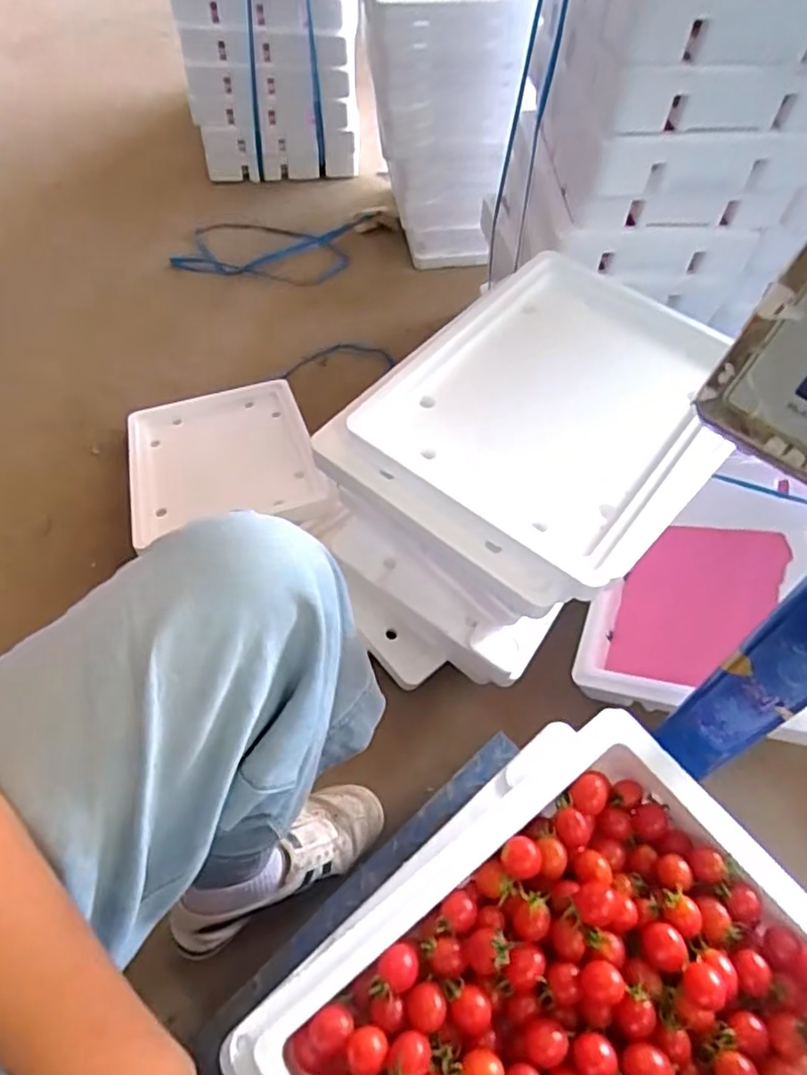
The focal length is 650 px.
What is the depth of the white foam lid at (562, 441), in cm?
63.5
